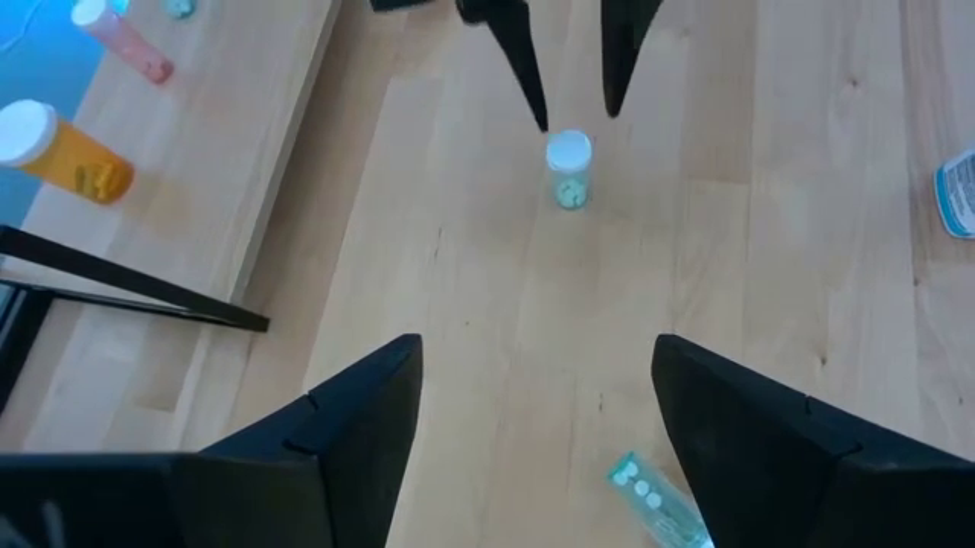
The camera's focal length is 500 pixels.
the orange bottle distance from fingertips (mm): 369
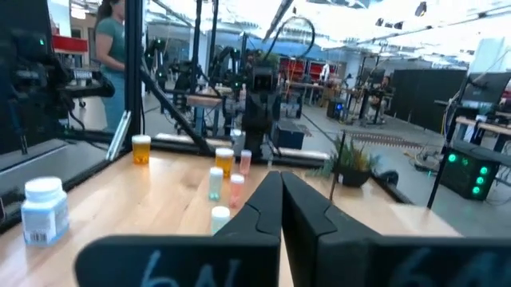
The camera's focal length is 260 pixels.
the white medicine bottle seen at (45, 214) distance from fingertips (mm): 383
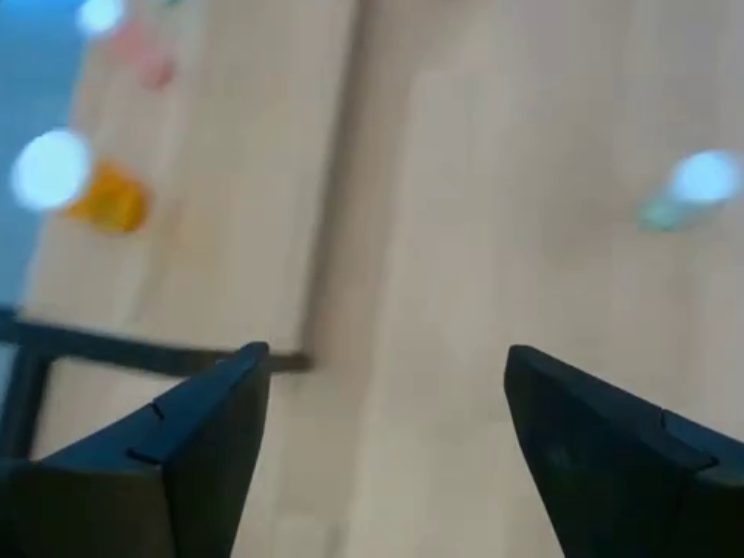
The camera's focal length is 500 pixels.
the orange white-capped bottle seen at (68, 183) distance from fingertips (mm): 237
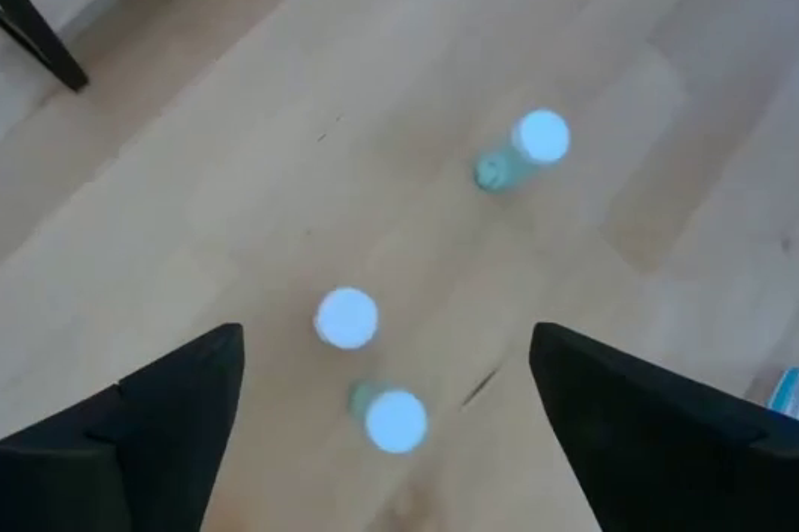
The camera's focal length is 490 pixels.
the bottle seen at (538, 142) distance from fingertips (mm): 173
